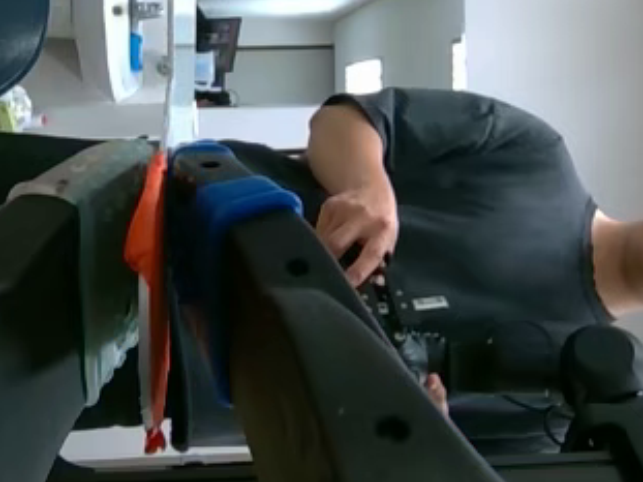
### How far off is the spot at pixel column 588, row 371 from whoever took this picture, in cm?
101.8cm

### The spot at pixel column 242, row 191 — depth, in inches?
4.1in

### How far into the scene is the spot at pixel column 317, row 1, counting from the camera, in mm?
3075mm

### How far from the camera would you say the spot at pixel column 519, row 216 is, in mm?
1138mm

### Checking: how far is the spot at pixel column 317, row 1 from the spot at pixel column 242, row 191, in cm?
311.2cm

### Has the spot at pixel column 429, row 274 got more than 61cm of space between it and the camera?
yes

